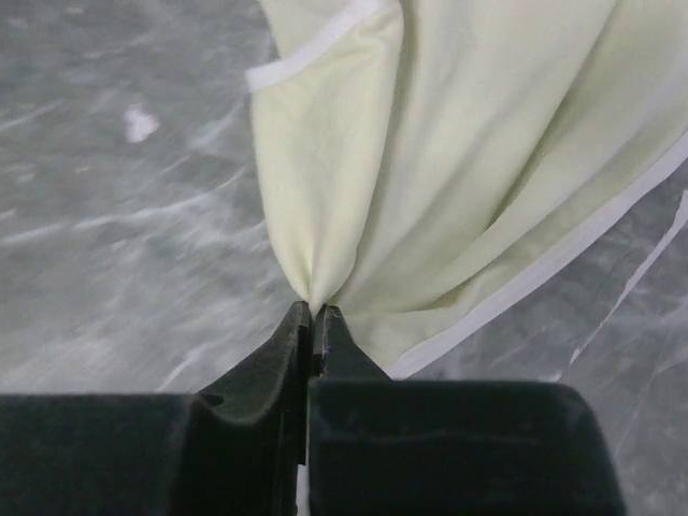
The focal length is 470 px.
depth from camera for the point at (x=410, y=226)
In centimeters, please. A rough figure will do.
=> 16 centimeters.
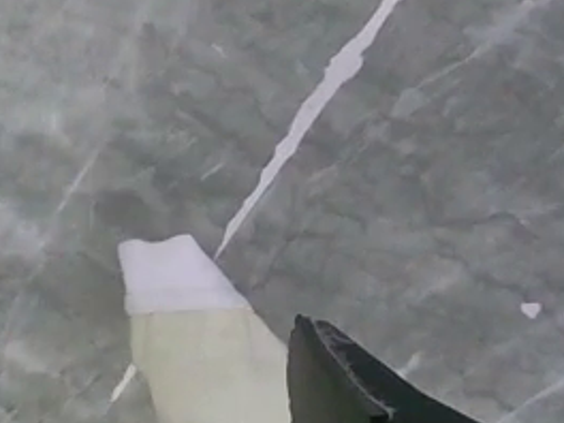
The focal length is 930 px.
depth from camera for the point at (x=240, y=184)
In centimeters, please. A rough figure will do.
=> 21 centimeters.
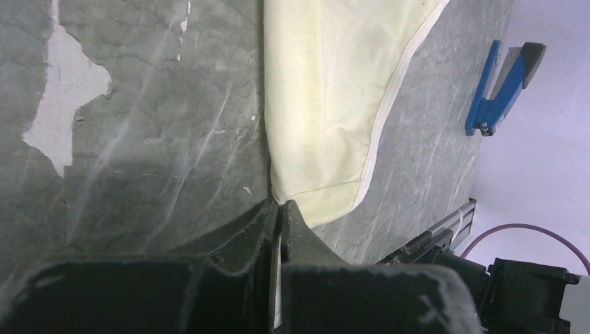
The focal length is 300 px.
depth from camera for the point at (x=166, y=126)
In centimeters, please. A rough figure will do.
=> 10 centimeters.
